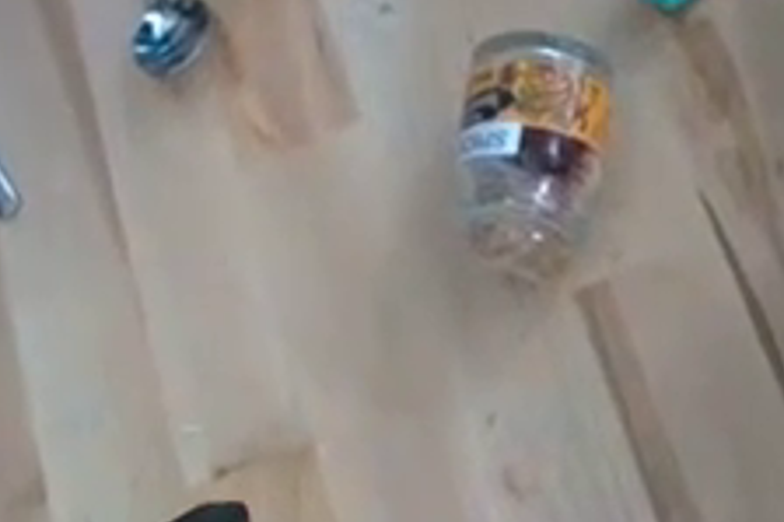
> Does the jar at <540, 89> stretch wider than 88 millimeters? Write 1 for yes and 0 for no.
0
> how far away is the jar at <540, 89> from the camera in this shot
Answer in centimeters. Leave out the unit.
30.1
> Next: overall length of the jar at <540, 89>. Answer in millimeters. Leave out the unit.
62
